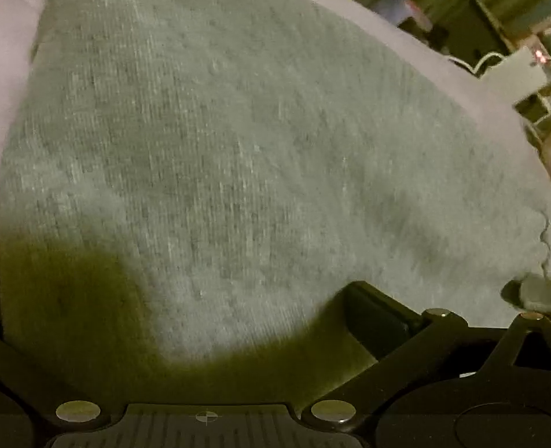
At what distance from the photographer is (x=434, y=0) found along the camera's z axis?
120.2cm

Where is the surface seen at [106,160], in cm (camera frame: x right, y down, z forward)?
(-4.3, -1.6, 10.3)

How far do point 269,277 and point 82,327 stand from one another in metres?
0.054

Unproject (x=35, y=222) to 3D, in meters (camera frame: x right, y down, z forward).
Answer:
(-0.059, 0.000, 0.095)

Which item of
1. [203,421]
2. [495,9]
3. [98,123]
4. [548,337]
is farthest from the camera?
[495,9]

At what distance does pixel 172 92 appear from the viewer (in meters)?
0.110

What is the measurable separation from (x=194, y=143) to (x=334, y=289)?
0.214 ft

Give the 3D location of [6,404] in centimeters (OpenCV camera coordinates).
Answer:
(-4.2, 3.1, 5.6)

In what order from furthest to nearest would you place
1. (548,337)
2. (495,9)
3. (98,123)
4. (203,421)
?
(495,9) > (98,123) > (548,337) > (203,421)

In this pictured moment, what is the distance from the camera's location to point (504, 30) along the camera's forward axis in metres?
1.170

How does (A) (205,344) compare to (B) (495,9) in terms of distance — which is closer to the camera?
(A) (205,344)

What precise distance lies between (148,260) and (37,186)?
3.4cm

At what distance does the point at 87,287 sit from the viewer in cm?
9.7

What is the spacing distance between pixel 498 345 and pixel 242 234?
0.072 m

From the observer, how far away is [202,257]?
4.40 inches

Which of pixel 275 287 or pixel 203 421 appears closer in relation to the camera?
pixel 203 421

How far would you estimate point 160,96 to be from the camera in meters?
0.109

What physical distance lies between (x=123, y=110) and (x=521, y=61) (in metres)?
1.269

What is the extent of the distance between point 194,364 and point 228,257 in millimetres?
30

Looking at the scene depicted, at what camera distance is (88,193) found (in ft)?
0.330

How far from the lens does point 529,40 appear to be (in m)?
1.158

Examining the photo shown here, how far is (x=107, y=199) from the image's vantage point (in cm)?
10.2

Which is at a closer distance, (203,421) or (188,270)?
(203,421)
